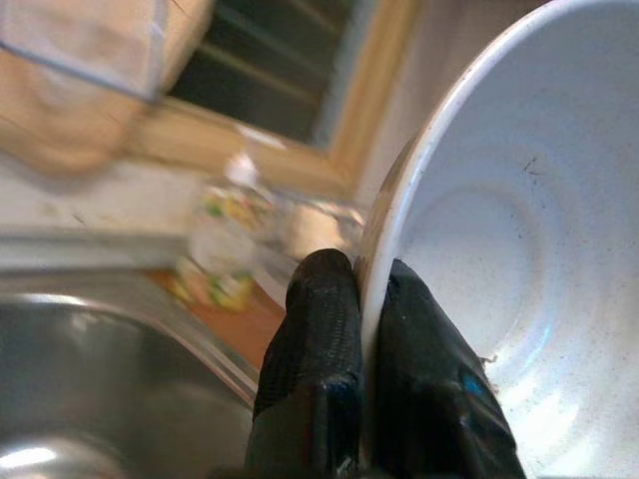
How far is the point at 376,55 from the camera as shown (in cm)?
75.4

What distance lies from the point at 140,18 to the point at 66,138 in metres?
0.13

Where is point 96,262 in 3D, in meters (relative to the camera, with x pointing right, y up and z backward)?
(-0.226, -0.022, -0.406)

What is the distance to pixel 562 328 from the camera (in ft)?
0.49

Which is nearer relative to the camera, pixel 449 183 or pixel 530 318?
pixel 449 183

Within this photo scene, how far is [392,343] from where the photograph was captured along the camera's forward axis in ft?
0.21

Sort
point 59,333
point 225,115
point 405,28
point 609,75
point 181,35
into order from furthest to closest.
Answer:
point 405,28, point 225,115, point 181,35, point 59,333, point 609,75

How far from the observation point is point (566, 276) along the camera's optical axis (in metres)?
0.15

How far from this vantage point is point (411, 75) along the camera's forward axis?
0.80 meters

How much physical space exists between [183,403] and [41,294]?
0.15 m

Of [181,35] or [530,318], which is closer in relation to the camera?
[530,318]

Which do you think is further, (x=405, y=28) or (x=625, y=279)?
(x=405, y=28)

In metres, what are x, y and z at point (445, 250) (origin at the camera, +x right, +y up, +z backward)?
(0.039, -0.003, -0.129)

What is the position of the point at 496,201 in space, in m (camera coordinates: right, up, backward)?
(0.057, 0.013, -0.132)

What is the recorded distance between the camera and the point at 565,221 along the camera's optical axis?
143mm

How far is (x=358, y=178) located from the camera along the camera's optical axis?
0.80m

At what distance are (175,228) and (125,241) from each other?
6.7 cm

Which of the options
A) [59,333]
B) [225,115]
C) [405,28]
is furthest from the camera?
[405,28]

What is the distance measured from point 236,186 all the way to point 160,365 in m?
0.18

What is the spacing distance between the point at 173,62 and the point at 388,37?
459mm

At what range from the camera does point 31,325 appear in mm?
326

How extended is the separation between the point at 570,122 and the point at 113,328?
0.36 m

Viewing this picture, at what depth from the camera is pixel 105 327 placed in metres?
0.35
